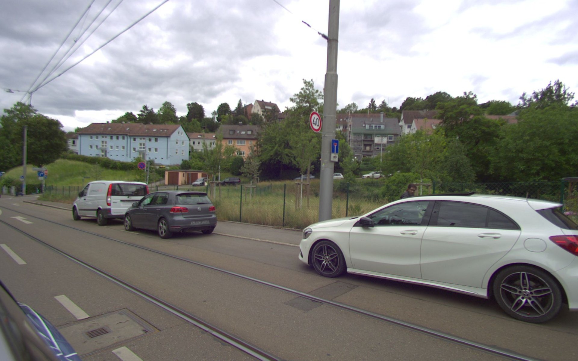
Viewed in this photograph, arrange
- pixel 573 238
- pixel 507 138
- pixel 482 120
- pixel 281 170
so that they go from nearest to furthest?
1. pixel 573 238
2. pixel 507 138
3. pixel 482 120
4. pixel 281 170

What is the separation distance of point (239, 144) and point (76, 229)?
68642 mm

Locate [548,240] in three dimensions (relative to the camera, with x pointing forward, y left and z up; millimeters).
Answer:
(3309, -2912, -653)

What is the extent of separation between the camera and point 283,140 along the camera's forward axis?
54.3 meters

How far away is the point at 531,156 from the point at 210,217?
40540 mm

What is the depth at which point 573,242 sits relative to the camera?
3265mm

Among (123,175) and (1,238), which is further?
(123,175)

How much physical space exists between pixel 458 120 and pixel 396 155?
9601 mm

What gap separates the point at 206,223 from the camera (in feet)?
30.9

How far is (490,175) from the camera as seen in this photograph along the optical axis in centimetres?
4834

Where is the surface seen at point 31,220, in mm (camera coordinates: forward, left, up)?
(14819, 12489, -1978)

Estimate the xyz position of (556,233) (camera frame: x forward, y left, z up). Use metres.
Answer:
(3.33, -3.02, -0.58)

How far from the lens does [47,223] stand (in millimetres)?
13602

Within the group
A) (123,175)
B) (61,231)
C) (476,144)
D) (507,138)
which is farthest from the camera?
(123,175)

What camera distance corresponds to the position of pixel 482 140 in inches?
1850

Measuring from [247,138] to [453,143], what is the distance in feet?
169

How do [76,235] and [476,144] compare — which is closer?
[76,235]

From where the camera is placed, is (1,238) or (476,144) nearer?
(1,238)

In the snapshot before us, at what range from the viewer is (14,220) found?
598 inches

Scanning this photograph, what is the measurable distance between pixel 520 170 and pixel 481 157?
5.65m

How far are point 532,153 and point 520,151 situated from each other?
131 centimetres

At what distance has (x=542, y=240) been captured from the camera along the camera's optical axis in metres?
3.36

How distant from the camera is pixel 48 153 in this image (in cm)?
6529
